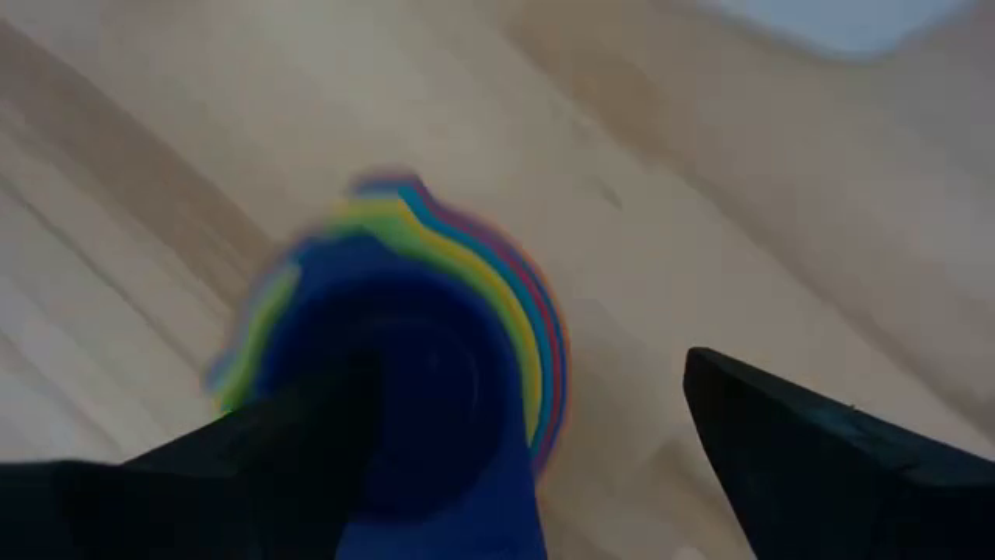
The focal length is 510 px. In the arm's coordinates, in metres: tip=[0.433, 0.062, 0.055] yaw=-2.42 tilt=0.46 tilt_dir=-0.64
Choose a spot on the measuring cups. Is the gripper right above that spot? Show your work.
Measuring cups: at (412, 358)
Going straight down, the gripper lands at: (547, 372)
Gap right in the image ≈ -0.029 m
Gap up in the image ≈ 0.003 m
Image right, in the arm's axes = (cos(yaw), sin(yaw)) = (cos(-2.42), sin(-2.42)) = (-0.751, -0.661)
Image up, in the arm's axes = (-sin(yaw), cos(yaw)) = (0.661, -0.751)
Move = gap right × image right + gap up × image up = -0.029 × (-0.751, -0.661) + 0.003 × (0.661, -0.751) = (0.024, 0.017) m
New position = tip + move = (0.433, 0.062) + (0.024, 0.017) = (0.457, 0.079) m
Length of the move = √(0.024² + 0.017²) = 0.029 m
Lined up (within 0.02 m)? 0.029 ≥ 0.02, so no
